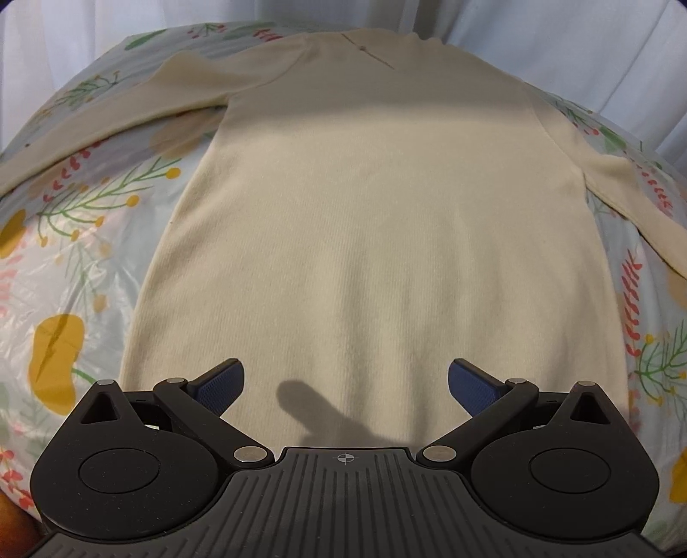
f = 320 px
Looking through the camera, point 287,313 is about 18.4 centimeters away.
The z-distance from the camera to point 324,213 is 21.7 centimeters.
As the crow flies, point 324,213 to point 303,230 is 1.9 centimeters.
